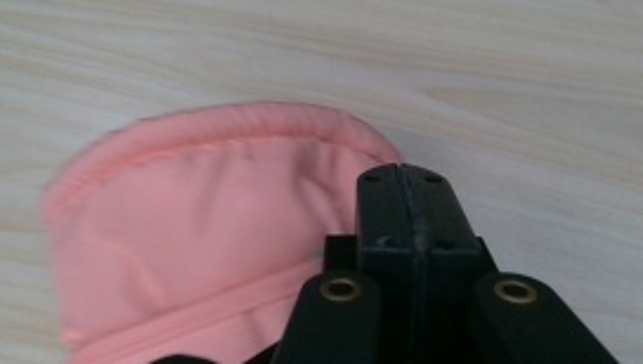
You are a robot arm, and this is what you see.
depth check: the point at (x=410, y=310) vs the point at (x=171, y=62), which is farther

point at (x=171, y=62)

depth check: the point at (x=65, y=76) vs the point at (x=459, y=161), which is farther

point at (x=65, y=76)

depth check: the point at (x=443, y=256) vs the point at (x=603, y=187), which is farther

point at (x=603, y=187)

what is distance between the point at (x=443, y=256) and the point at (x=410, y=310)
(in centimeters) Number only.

1.0

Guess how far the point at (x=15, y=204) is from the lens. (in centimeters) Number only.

17.8

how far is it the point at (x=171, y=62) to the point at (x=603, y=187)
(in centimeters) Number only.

15.2

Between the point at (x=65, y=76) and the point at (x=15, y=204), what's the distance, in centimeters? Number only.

5.0

